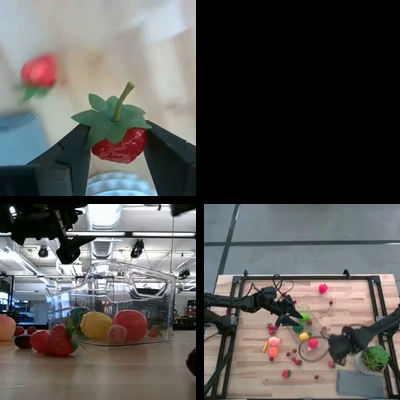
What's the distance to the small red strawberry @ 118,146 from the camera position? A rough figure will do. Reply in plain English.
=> The distance from the camera to the small red strawberry @ 118,146 is 83 mm.
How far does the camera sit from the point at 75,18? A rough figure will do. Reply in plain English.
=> The camera depth at the point at 75,18 is 167 mm.
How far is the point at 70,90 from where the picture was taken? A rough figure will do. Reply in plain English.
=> The point at 70,90 is at a depth of 184 mm.
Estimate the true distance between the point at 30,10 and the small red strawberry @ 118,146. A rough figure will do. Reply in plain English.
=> The distance from the point at 30,10 to the small red strawberry @ 118,146 is 151 mm.
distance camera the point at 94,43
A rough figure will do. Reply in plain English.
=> The point at 94,43 appears at a camera distance of 173 mm.
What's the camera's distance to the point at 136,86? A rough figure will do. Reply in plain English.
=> The camera depth at the point at 136,86 is 184 mm.
